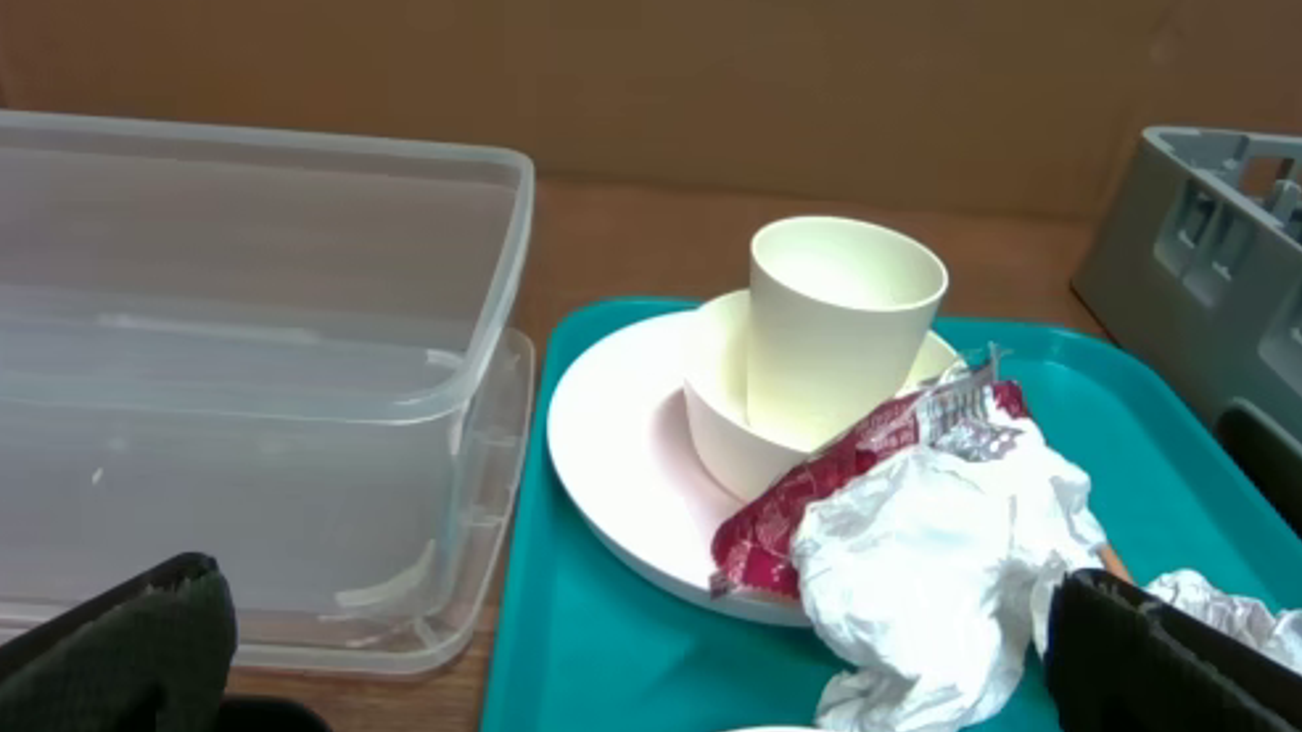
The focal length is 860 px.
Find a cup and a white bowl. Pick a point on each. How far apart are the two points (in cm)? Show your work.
Cup: pixel (843, 278), depth ≈ 35.0 cm
White bowl: pixel (743, 458), depth ≈ 31.6 cm
Difference across the image ≈ 8.0 cm
Depth difference = 35.0 − 31.6 = 3.4 cm
Total distance = √(difference across the image² + depth difference²) = √(8.0² + 3.4²) = 8.7 cm
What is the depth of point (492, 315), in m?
0.261
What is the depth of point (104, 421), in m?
0.254
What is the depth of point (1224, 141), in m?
0.492
